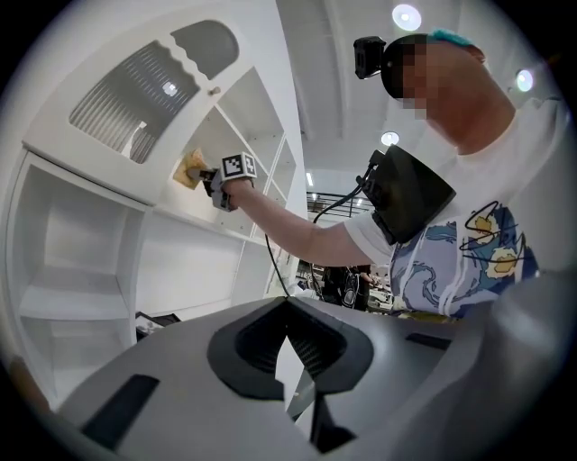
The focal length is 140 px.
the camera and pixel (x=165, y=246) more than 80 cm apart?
no

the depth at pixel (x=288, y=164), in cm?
Roughly 95.1 cm from the viewpoint.

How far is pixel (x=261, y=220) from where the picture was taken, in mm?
The camera is 361 mm from pixel (x=261, y=220).

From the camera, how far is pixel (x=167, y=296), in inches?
Roughly 17.4 in.

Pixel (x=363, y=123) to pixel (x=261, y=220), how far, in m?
The distance is about 5.139 m.

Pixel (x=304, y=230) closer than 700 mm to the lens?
yes

